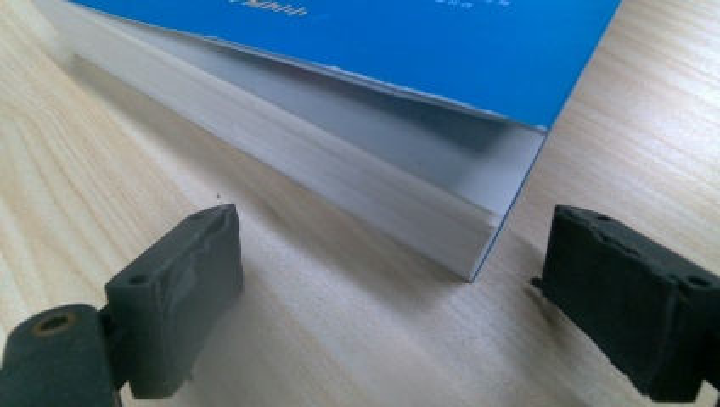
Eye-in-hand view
Q1. Is the distance from the camera to pixel (x=148, y=83) smaller than the distance from the camera to pixel (x=517, y=345)? True or false?
A1. false

Q2. Is the distance from the camera to pixel (x=58, y=183) smaller than the distance from the camera to pixel (x=24, y=350)? True or false?
A2. false

Q3. Is the distance from the camera to pixel (x=578, y=228) smaller than the distance from the camera to pixel (x=289, y=287)? True or false?
A3. true

